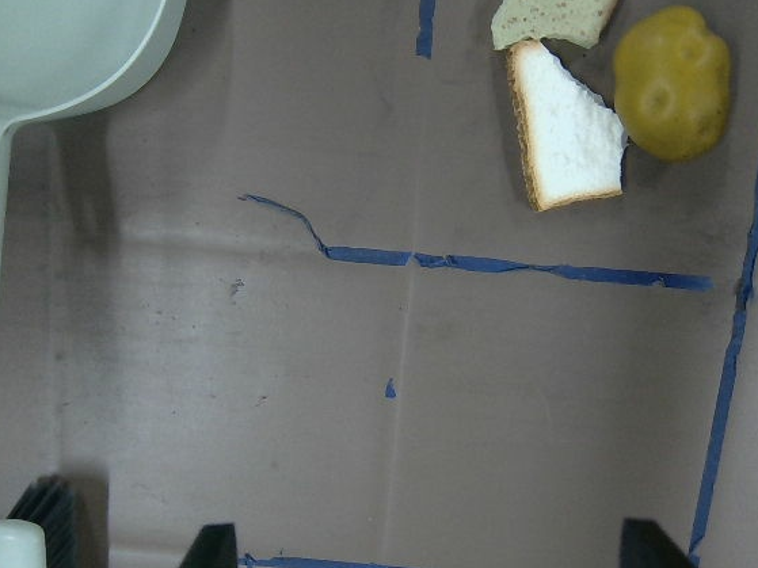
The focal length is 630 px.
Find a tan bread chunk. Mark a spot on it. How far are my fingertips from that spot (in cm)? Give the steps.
Where the fingertips would meet: pixel (426, 536), depth ≈ 16.0 cm
Tan bread chunk: pixel (568, 11), depth ≈ 40.2 cm
Ahead = object depth - fingertip depth = 40.2 - 16.0 = 24.2 cm
Right of the fingertips ≈ 10.9 cm
Down from the fingertips ≈ -24.8 cm
Total distance = sqrt(ahead^2 + right^2 + down^2) = sqrt(24.2^2 + 10.9^2 + (-24.8)^2) = 36.3 cm
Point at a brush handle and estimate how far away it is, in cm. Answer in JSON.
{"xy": [16, 542], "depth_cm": 42.0}
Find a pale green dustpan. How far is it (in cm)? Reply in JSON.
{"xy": [34, 52], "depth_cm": 42.3}
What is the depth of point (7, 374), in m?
0.462
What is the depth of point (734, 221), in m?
0.432
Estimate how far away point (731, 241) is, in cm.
43.5
